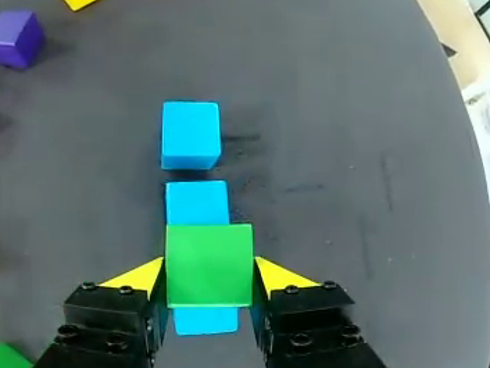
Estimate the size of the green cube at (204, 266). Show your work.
Physical size ≈ 3.0 cm
Edge pixels: (165, 267), (253, 265)
Apparent size = √((253 - 165)² + (267 - 265)²) = 88 px
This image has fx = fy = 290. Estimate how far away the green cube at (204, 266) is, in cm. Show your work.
Distance from the camera = focal length × physical size / apparent size = 290 × 3.0 / 88 = 9.9 cm
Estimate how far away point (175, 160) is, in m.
0.153
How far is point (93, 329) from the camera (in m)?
0.063
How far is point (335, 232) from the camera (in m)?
0.179
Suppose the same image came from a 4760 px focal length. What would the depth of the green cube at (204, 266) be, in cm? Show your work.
Distance from the camera = focal length × physical size / apparent size = 4760 × 3.0 / 88 = 162.3 cm
